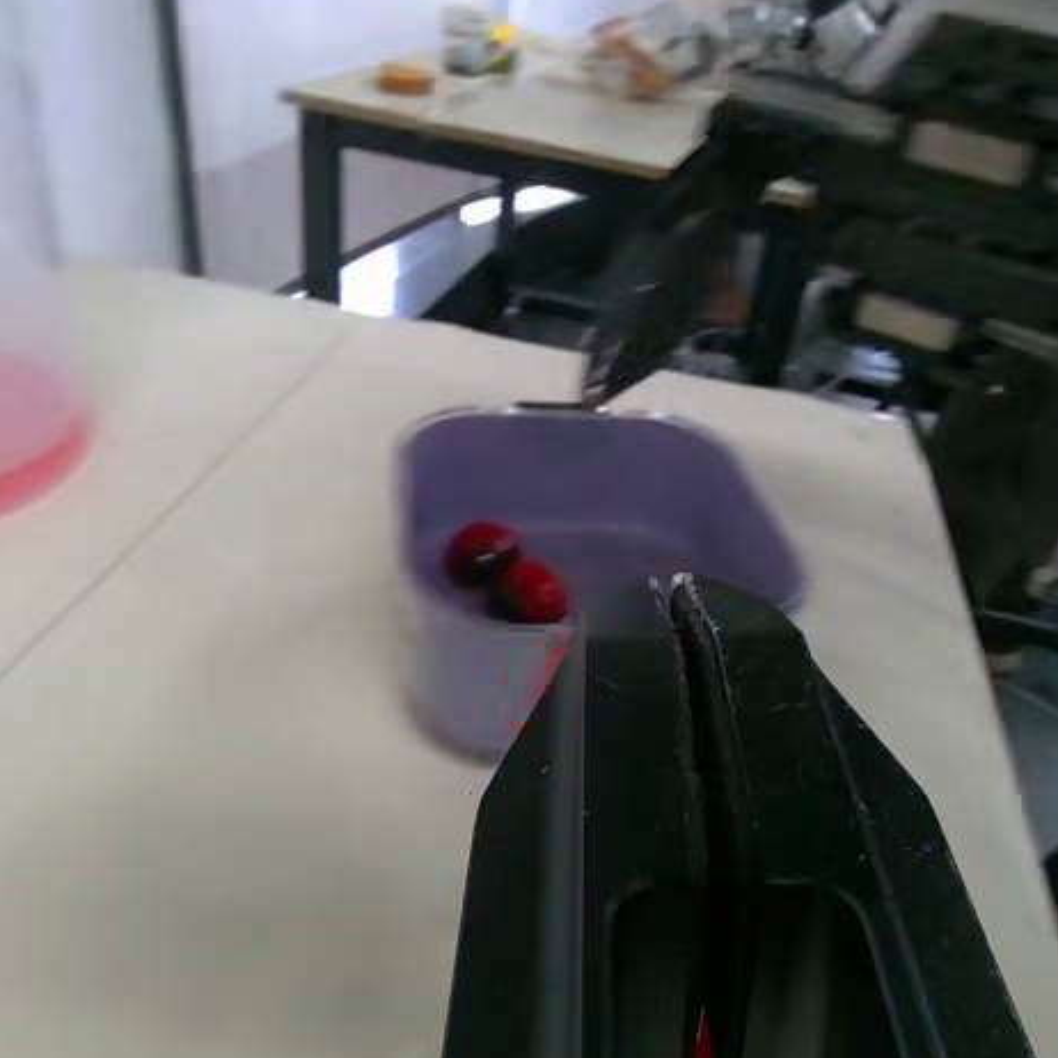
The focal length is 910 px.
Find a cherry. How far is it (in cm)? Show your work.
Pixel: (482, 550)
Edges: (454, 579), (505, 528)
Size in pixels = sqrt((505 - 454)**2 + (579 - 528)**2) = 72 px
True size ~ 3.0 cm
Depth = focal length * true size / size in pixels = 910 * 3.0 / 72 = 37.9 cm
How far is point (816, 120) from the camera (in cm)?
17.1
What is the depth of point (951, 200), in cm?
16.7
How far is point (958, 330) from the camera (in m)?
0.177
